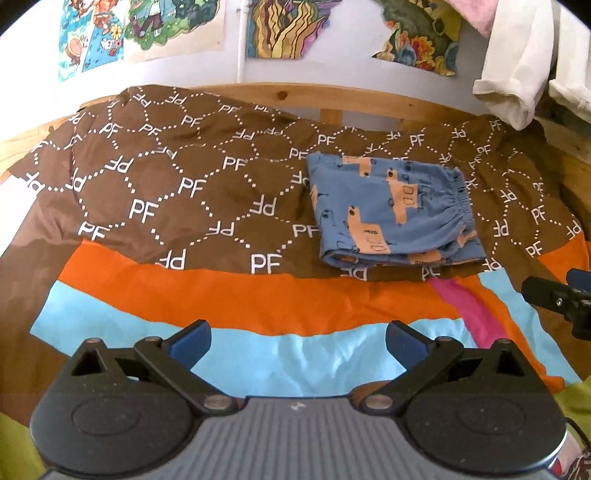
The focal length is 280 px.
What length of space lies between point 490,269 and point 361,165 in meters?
0.227

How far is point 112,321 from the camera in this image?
18.5cm

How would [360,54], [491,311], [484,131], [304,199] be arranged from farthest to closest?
[360,54] > [484,131] > [304,199] > [491,311]

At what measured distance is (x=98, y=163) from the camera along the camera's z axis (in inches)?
10.09

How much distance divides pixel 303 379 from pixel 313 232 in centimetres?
17.8

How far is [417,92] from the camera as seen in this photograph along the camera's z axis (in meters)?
0.549

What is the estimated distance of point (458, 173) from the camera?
1.045 ft

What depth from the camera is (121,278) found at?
8.77 inches

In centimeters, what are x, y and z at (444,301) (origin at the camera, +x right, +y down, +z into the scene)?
(15.4, 4.9, 25.7)

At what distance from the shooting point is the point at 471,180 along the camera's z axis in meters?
0.396

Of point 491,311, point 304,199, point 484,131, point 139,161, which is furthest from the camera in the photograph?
point 484,131

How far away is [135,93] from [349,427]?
0.504 metres

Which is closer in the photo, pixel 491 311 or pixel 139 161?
pixel 491 311

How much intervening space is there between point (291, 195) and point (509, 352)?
0.324 m

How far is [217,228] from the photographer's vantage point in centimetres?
31.9

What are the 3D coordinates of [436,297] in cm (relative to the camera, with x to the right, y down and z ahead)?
(14.7, 4.5, 26.4)

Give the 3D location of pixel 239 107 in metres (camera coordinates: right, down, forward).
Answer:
(-0.107, -0.267, 0.436)

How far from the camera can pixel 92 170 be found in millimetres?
248

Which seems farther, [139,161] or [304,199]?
[304,199]

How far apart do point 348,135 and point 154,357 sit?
0.524 m

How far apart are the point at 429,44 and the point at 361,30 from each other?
0.592 feet

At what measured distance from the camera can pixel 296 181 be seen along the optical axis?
1.223 ft

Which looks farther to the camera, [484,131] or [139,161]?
[484,131]
